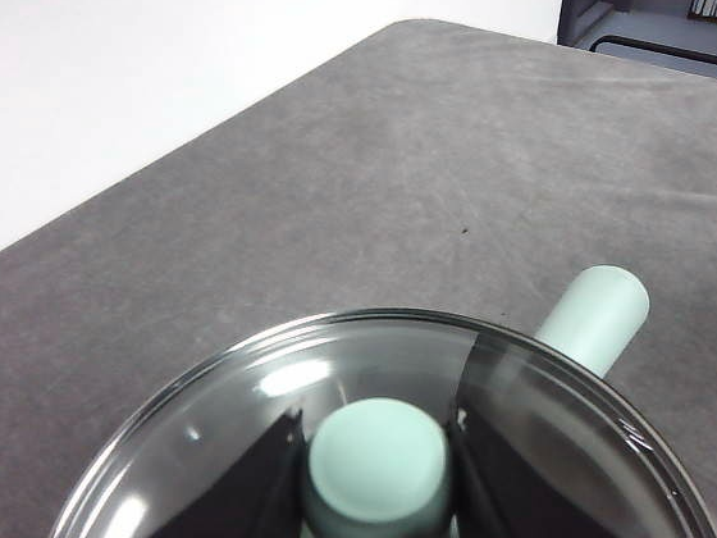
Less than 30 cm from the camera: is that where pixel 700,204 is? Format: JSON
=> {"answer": false}
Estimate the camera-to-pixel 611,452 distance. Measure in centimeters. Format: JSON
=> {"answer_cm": 16.4}
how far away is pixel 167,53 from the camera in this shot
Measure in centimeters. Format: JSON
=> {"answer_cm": 51.6}
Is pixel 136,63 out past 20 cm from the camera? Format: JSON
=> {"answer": true}
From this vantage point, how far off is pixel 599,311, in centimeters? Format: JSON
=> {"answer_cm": 22.5}
